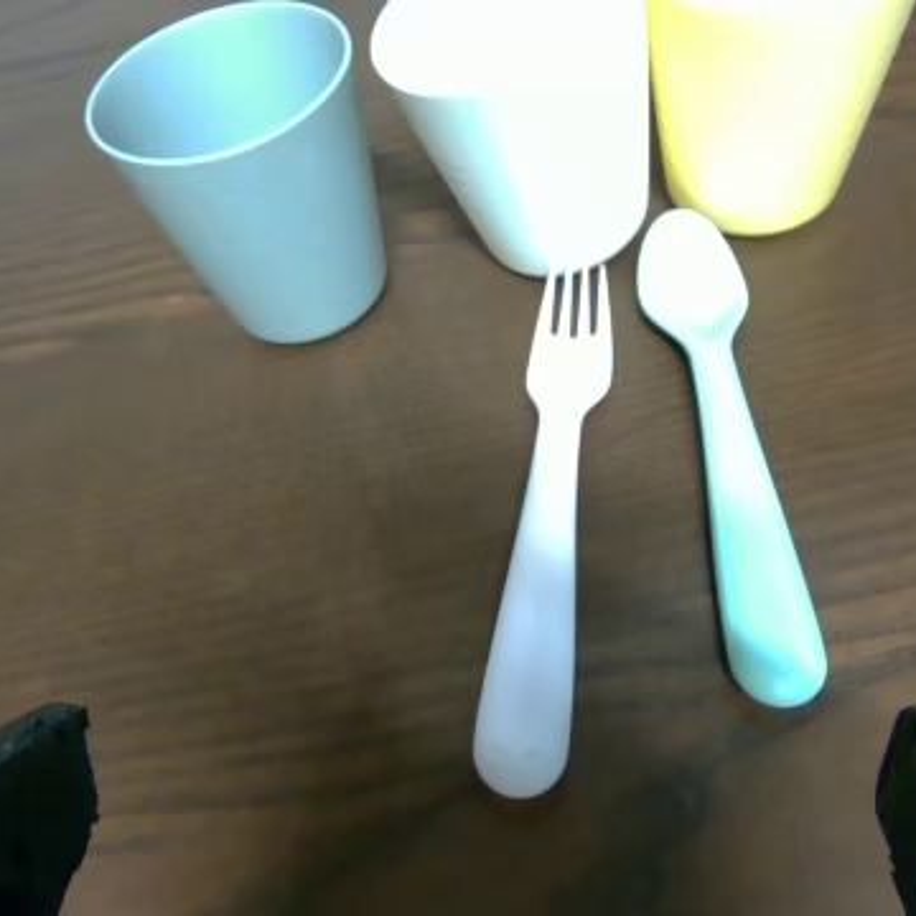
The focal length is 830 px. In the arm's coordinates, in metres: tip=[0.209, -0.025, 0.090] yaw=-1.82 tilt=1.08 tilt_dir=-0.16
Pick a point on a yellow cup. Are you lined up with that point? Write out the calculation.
Yellow cup: at (764, 64)
Spot straight below the gripper: (537, 887)
Error right in the image ~ 0.072 m
Error up in the image ~ 0.184 m
Image right, in the arm's axes = (cos(yaw), sin(yaw)) = (cos(-1.82), sin(-1.82)) = (-0.247, -0.969)
Image up, in the arm's axes = (-sin(yaw), cos(yaw)) = (0.969, -0.247)
Move = error right * image right + error up * image up = 0.072 * (-0.247, -0.969) + 0.184 * (0.969, -0.247) = (0.161, -0.115) m
Target = tip + move = (0.209, -0.025) + (0.161, -0.115) = (0.370, -0.140) m
Length of the move = sqrt(0.161**2 + (-0.115)**2) = 0.198 m
Lined up (within 0.02 m)? 0.198 >= 0.02, so no
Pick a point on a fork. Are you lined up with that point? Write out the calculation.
Fork: at (527, 695)
Spot straight below the gripper: (537, 887)
Error right in the image ~ -0.001 m
Error up in the image ~ 0.039 m
Image right, in the arm's axes = (cos(yaw), sin(yaw)) = (cos(-1.82), sin(-1.82)) = (-0.247, -0.969)
Image up, in the arm's axes = (-sin(yaw), cos(yaw)) = (0.969, -0.247)
Move = error right * image right + error up * image up = -0.001 * (-0.247, -0.969) + 0.039 * (0.969, -0.247) = (0.038, -0.009) m
Target = tip + move = (0.209, -0.025) + (0.038, -0.009) = (0.247, -0.034) m
Length of the move = sqrt(0.038**2 + (-0.009)**2) = 0.039 m
Lined up (within 0.02 m)? 0.039 >= 0.02, so no
